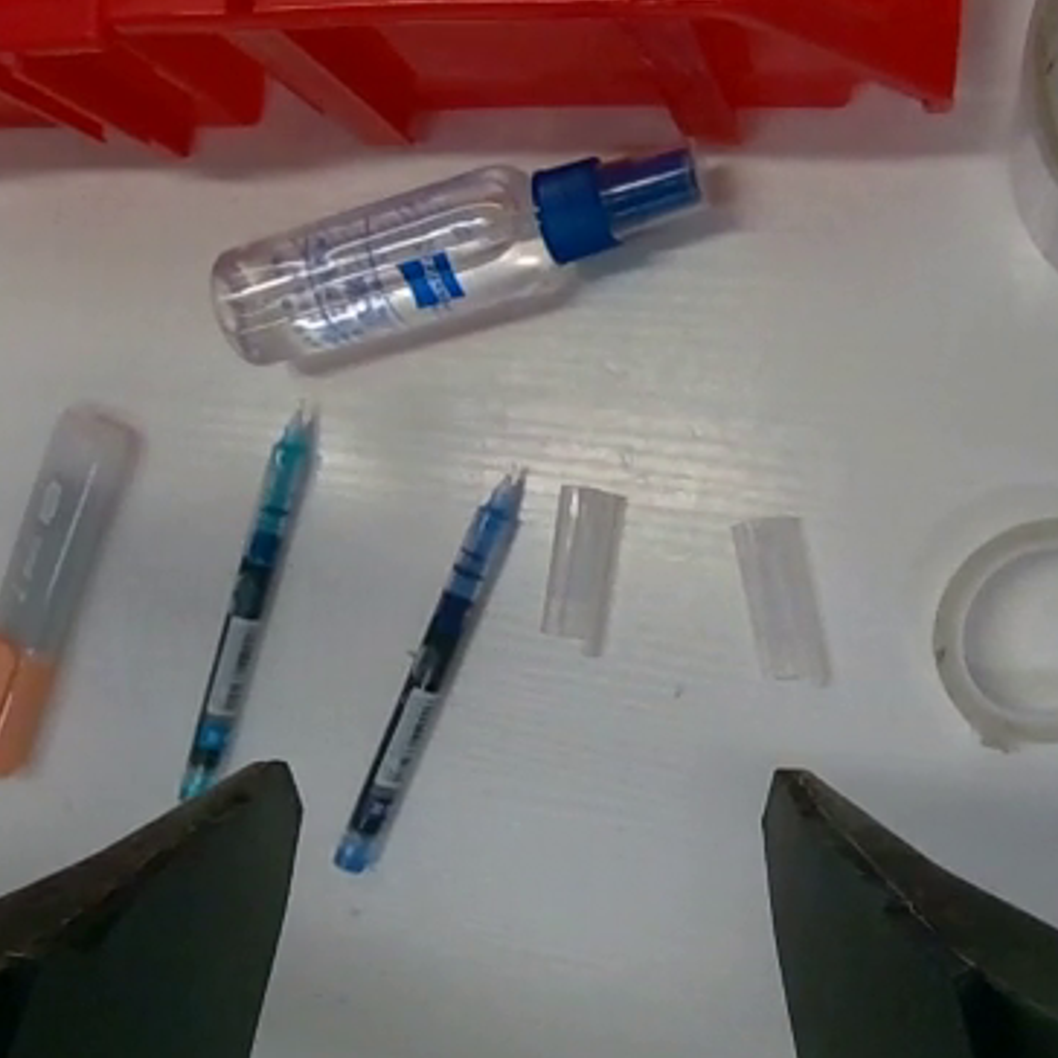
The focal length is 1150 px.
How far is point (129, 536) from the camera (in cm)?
34.6
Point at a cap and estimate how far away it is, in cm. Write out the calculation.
Position in the image: (597, 204)
Edge pixels: (538, 221), (699, 181)
Apparent span = √((699 - 538)² + (221 - 181)²) = 166 px
True span ≈ 3.9 cm
Depth = focal length · true span / apparent span = 1150 · 3.9 / 166 = 27.0 cm
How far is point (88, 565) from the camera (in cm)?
35.0
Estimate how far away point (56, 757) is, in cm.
35.9
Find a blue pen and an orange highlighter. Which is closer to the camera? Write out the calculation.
Blue pen: at (489, 539), depth ≈ 30.6 cm
Orange highlighter: at (88, 466), depth ≈ 34.1 cm
Depths: 30.6 < 34.1
Closer: blue pen
